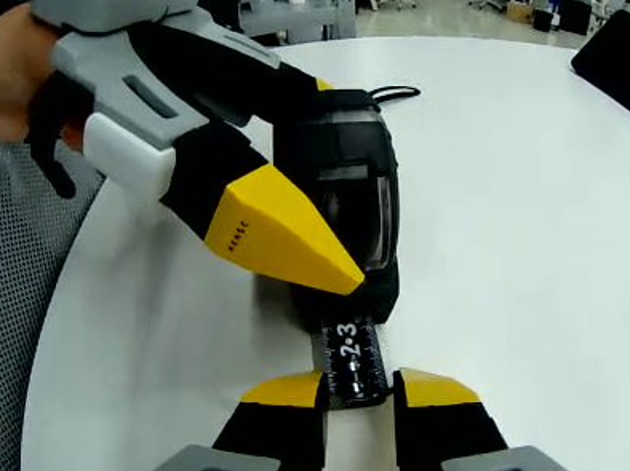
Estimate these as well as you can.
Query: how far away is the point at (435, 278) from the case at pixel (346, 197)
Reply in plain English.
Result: Taking depth into account, the case at pixel (346, 197) and the point at (435, 278) are 7.8cm apart.
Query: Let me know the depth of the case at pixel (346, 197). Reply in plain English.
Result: From the viewpoint of this photo, the case at pixel (346, 197) is 10.9cm away.
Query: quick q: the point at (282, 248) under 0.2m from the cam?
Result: Yes
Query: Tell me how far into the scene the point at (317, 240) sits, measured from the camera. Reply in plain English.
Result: Along the camera's viewing axis, the point at (317, 240) is 10.2cm out.
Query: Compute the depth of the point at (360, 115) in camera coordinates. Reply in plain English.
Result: The camera is separated from the point at (360, 115) by 11.2cm.
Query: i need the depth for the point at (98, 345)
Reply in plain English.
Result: The point at (98, 345) lies at roughly 15.1cm from the camera.
